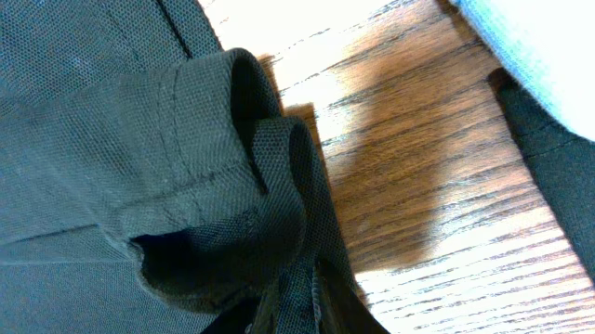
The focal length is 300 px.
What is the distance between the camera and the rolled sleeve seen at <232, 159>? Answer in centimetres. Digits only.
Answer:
6.9
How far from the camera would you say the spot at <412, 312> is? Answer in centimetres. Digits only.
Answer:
9.7
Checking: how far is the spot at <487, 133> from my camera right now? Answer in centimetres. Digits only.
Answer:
7.6
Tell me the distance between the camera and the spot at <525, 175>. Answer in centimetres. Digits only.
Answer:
7.7
